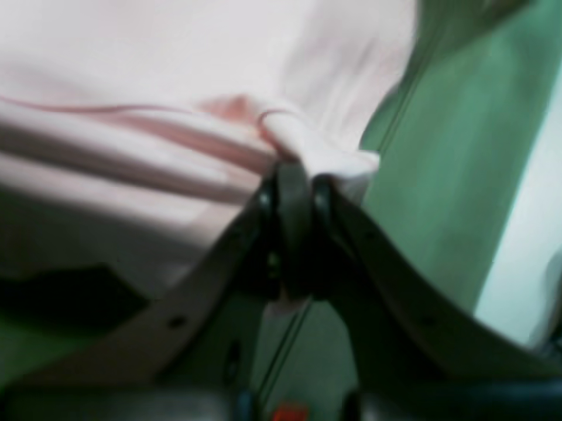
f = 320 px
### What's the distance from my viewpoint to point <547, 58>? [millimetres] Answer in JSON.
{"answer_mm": 346}

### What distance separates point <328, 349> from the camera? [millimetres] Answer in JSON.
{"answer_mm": 285}

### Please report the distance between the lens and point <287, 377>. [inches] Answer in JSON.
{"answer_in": 10.8}

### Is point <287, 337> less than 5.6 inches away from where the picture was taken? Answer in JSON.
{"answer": false}

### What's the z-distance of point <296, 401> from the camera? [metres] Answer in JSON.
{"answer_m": 0.275}

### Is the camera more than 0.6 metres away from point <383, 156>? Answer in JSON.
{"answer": false}

